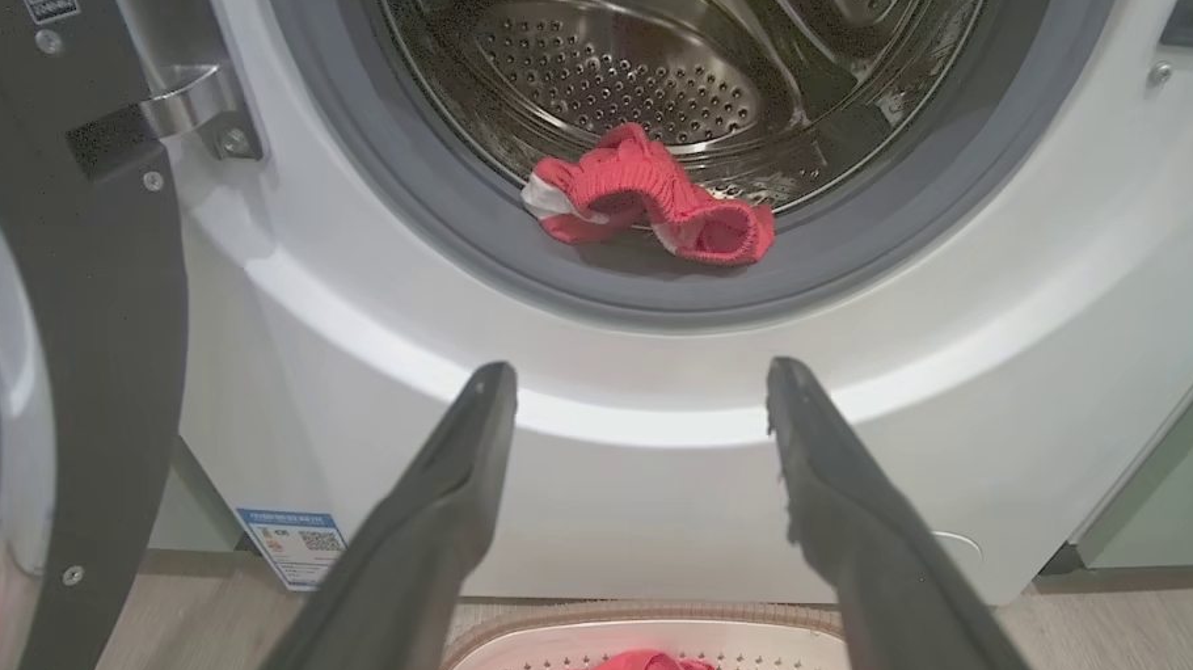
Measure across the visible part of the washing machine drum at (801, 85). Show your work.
Physical size ≈ 32.4 cm
Endpoints: (311, 85), (1070, 85)
Size in the image = 1070 - 311 = 759 px
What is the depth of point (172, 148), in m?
0.275
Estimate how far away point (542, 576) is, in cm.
49.7
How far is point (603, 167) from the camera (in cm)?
32.8
